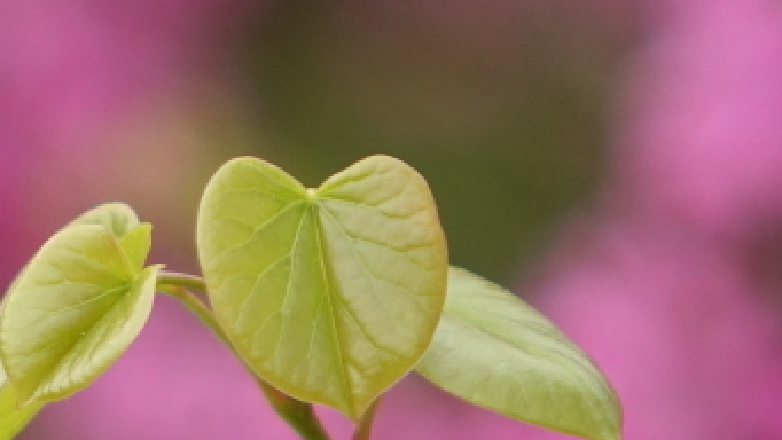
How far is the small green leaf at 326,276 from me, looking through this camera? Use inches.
6.3
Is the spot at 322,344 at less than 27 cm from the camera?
Yes.
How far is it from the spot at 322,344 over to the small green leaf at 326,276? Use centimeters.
0.6
